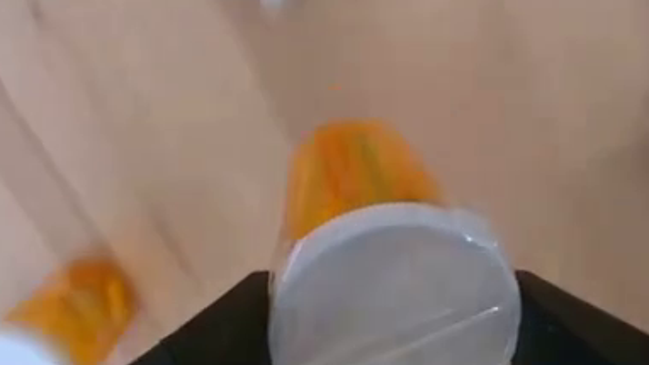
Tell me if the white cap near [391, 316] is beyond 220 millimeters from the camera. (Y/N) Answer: N
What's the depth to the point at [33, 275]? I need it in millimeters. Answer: 249 millimeters
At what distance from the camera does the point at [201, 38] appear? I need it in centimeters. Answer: 21.5 centimeters
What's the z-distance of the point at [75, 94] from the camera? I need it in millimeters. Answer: 224 millimeters
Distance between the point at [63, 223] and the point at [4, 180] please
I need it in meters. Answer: 0.030 meters
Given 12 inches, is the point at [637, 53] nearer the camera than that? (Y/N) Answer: Y
